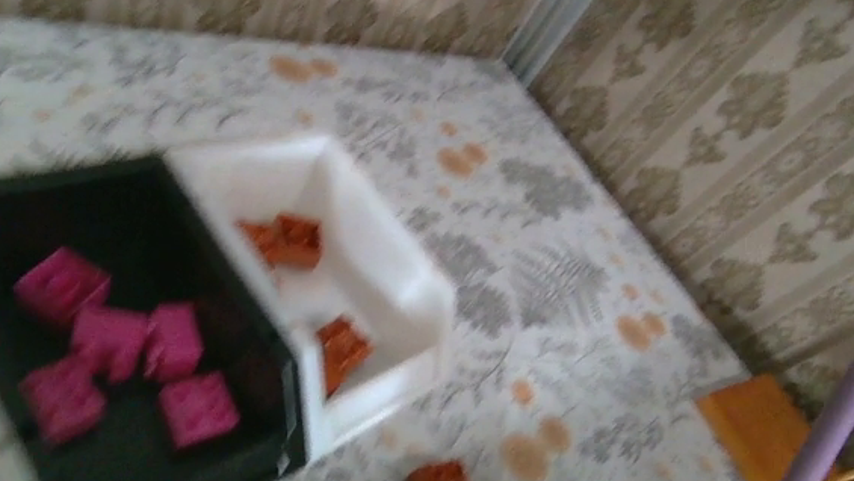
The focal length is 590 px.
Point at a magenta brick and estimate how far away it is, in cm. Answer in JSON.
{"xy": [197, 404], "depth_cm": 30.8}
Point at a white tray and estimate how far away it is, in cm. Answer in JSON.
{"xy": [374, 276], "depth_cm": 39.8}
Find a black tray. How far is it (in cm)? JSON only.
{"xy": [126, 215], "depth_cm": 32.6}
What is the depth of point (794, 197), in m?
0.594
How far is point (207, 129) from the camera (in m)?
0.460
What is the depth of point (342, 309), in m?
0.414
